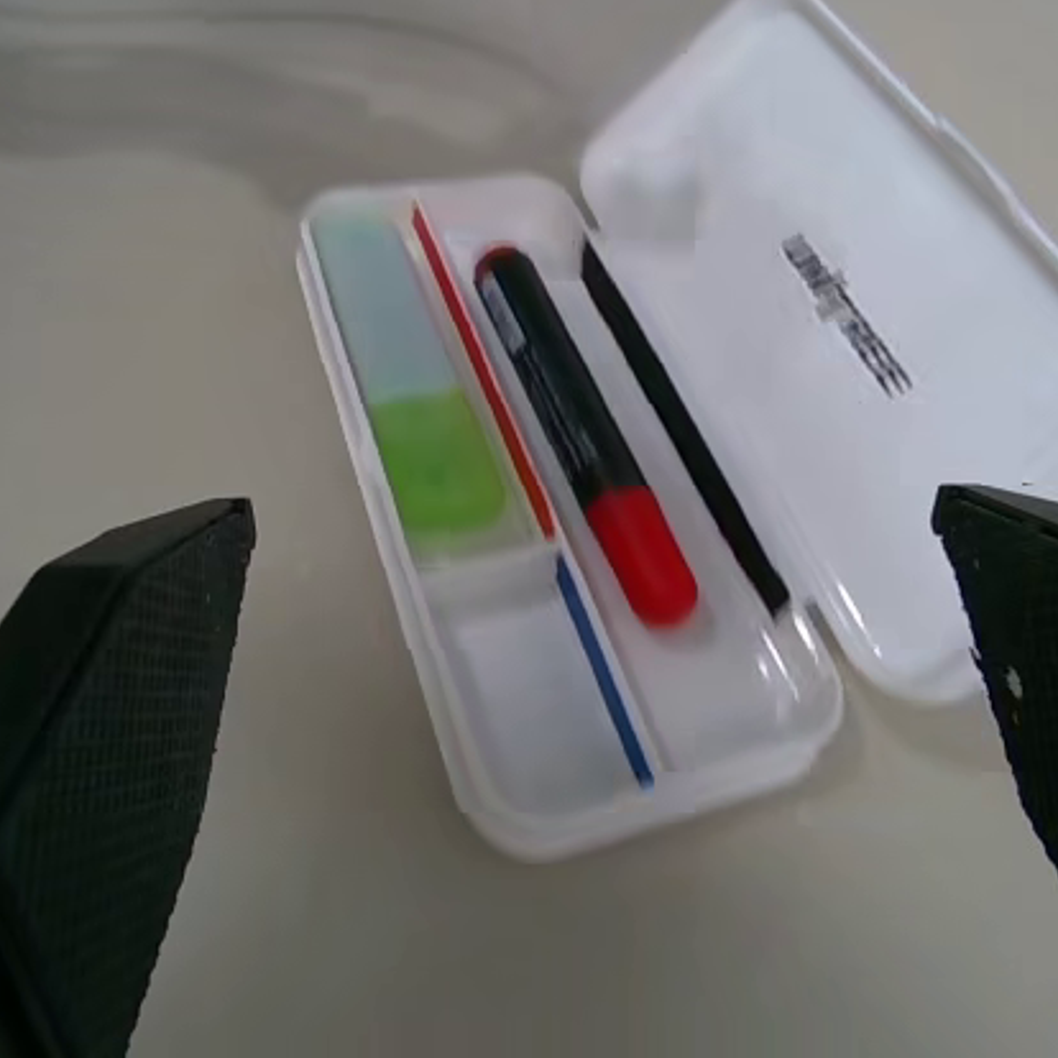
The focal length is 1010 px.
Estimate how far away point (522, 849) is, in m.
0.206
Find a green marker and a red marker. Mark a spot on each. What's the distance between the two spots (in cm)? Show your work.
Green marker: pixel (438, 456), depth ≈ 25.0 cm
Red marker: pixel (601, 471), depth ≈ 24.9 cm
Gap in the image plane ≈ 4.0 cm
Depth gap = 25.0 - 24.9 = 0.1 cm
Total distance = √(gap in the image plane² + depth gap²) = √(4.0² + 0.1²) = 4.0 cm
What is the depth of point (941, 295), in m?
0.232
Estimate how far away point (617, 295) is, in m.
0.296
